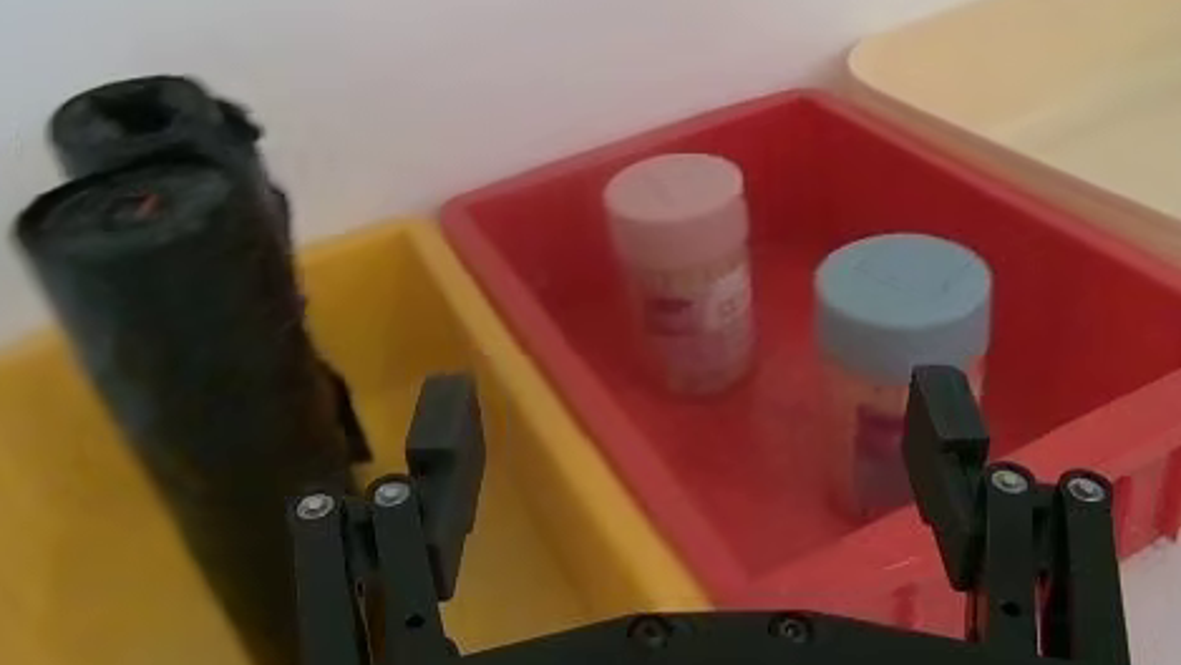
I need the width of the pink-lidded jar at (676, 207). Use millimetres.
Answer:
45 millimetres
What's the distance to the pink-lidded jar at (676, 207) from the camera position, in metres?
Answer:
0.349 metres
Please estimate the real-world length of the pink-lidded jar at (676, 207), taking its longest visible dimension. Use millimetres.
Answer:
92 millimetres
